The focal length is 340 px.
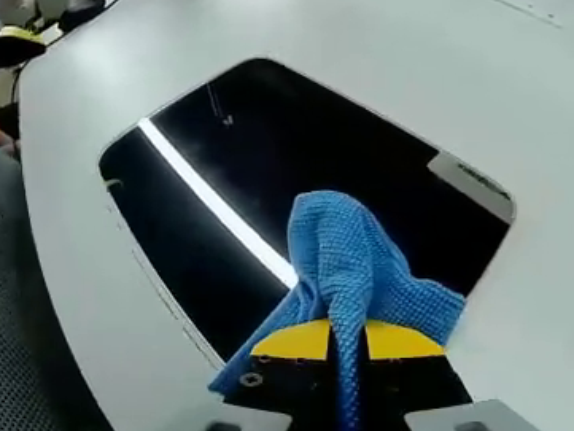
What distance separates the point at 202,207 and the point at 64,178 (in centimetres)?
13.1

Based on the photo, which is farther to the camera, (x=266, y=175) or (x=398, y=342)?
(x=266, y=175)

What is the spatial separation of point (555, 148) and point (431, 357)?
0.620 feet

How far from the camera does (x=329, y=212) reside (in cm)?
13.2

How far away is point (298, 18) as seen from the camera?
0.307 meters

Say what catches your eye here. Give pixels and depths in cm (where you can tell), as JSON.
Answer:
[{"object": "mirror", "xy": [279, 183]}, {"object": "blue cleaning cloth", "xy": [350, 263], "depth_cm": 11.7}]

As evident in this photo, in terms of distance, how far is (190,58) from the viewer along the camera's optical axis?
0.282 m

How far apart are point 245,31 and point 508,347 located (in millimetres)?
338

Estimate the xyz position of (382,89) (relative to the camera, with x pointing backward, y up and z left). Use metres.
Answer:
(-0.221, 0.089, -0.067)

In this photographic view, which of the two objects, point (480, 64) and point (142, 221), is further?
point (480, 64)

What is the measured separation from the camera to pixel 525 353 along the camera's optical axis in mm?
112

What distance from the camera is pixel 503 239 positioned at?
0.140 metres

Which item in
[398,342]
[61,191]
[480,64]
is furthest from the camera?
[480,64]

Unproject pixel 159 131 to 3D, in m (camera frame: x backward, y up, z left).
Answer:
(-0.219, 0.056, 0.091)

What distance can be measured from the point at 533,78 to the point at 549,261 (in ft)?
0.612

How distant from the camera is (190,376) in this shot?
5.19 inches

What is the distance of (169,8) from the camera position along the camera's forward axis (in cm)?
38.3

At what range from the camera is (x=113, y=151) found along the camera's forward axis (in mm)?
213
